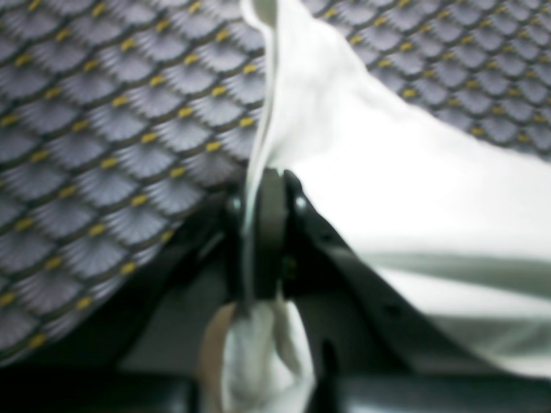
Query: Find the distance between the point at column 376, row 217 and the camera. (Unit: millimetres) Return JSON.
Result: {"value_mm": 187}
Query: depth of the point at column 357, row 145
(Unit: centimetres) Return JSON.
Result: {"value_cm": 19.5}
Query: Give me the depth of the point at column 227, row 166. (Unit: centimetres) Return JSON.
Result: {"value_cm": 19.6}
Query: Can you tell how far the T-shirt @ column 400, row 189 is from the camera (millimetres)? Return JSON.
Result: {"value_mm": 195}
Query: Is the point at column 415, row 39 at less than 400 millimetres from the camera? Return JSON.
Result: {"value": true}
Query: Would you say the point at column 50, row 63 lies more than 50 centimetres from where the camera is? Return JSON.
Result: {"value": false}
